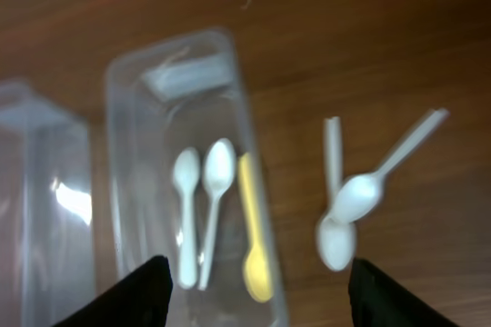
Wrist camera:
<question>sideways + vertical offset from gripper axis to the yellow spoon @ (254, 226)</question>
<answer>It's 0.3 in to the left and 4.9 in down.</answer>
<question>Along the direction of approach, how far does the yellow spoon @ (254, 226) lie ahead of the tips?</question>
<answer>7.6 in in the pointing direction.</answer>
